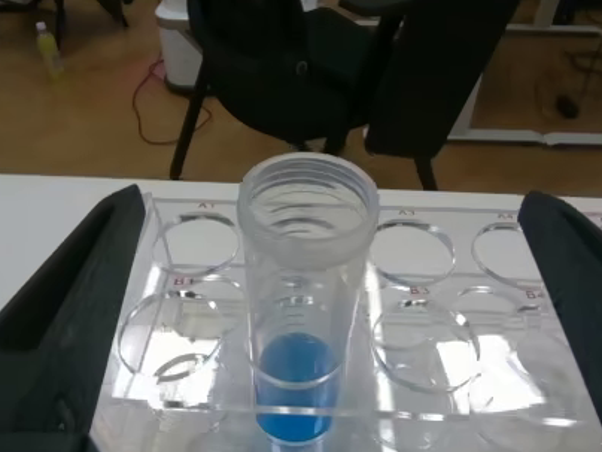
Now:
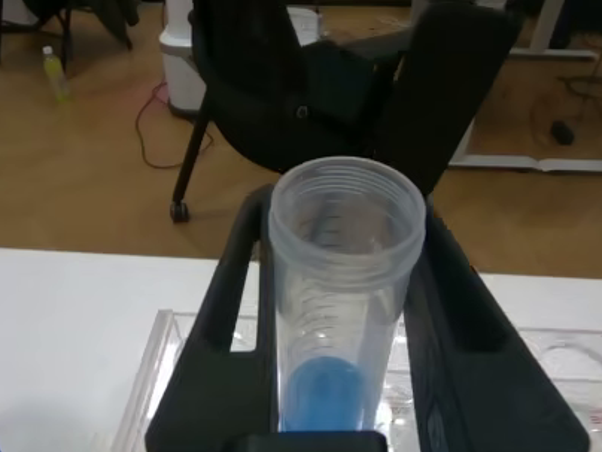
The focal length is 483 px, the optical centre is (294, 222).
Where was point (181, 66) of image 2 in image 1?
[177, 40]
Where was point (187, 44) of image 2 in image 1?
[183, 16]
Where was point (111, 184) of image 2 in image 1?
[107, 160]
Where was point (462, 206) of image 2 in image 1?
[466, 180]
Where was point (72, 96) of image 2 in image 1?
[67, 73]
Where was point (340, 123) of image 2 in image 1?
[341, 81]
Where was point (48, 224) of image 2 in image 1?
hidden
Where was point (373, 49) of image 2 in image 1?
out of view
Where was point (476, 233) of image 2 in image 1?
hidden
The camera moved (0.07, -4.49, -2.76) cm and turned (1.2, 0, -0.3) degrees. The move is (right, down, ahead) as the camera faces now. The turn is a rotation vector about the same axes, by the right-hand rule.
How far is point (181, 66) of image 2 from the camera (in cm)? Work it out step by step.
In image 1: (177, 40)
Lens distortion: small
Without the rotation = (177, 40) rotated by (-1.2, 0, 0.3) degrees = (179, 51)
Shift in y = 51 - 66 = -15 px
Pixels from centre = 51 - 222 = -171 px
Depth = (focal length * move down - pixels from centre * move ahead) / shift = (483 * (-4.49) - (-171) * (-2.76)) / (-15) = (-2168.67 - 471.96) / (-15) = -2640.63 / (-15) = 176.0 cm
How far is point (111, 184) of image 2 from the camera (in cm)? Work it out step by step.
In image 1: (107, 160)
Lens distortion: small
Without the rotation = (107, 160) rotated by (-1.2, 0, 0.3) degrees = (108, 169)
Shift in y = 169 - 184 = -15 px
Pixels from centre = 169 - 222 = -53 px
Depth = (focal length * move down - pixels from centre * move ahead) / shift = (483 * (-4.49) - (-53) * (-2.76)) / (-15) = (-2168.67 - 146.28) / (-15) = -2314.95 / (-15) = 154.3 cm
